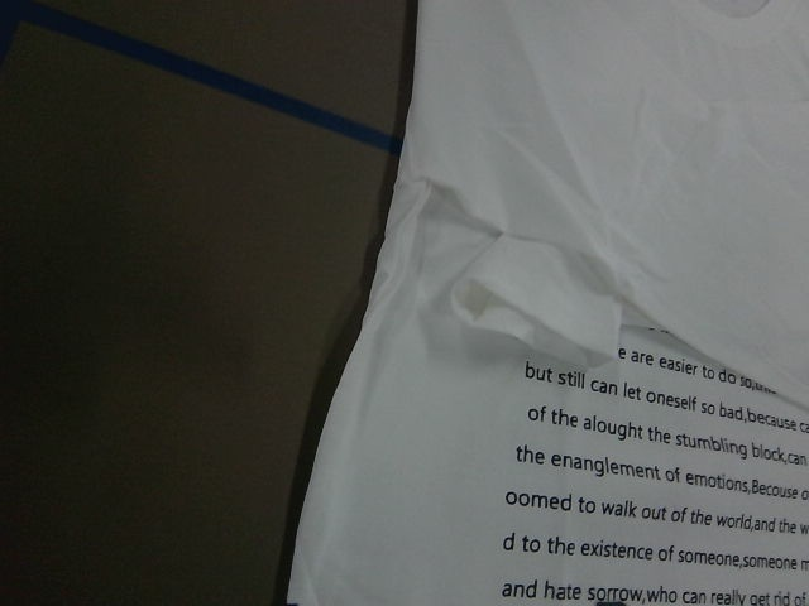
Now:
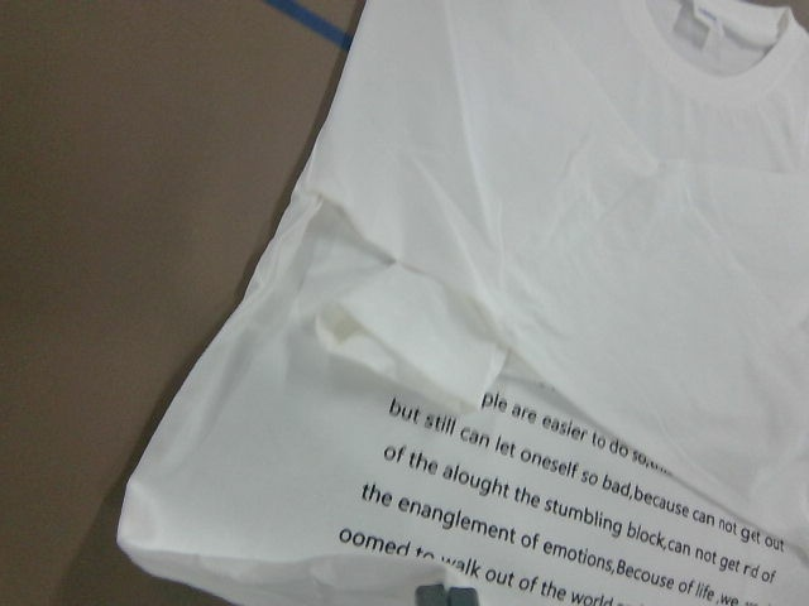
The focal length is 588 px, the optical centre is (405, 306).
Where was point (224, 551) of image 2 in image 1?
out of view
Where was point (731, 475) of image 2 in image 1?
out of view
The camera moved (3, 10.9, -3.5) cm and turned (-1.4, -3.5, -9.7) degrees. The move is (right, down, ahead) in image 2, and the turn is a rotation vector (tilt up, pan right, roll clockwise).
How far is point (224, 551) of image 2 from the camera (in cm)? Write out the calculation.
Match in image 1: out of view, so can't triangulate
Depth ≈ 25.0 cm
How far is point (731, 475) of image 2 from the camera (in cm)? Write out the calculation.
Match in image 1: out of view, so can't triangulate
Depth ≈ 35.6 cm
